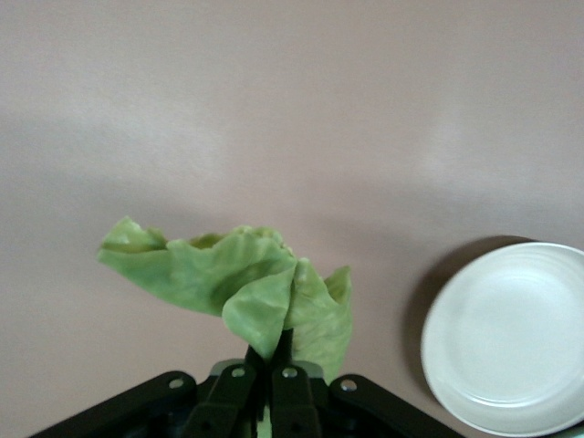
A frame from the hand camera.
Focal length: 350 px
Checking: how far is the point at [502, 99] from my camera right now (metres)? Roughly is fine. ~0.32 m
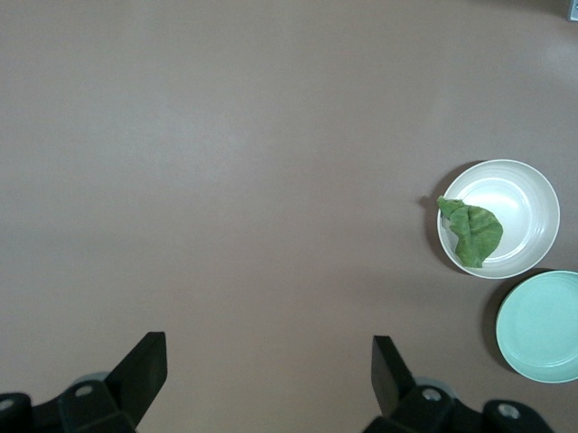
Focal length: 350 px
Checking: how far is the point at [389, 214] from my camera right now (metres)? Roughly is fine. ~0.60 m
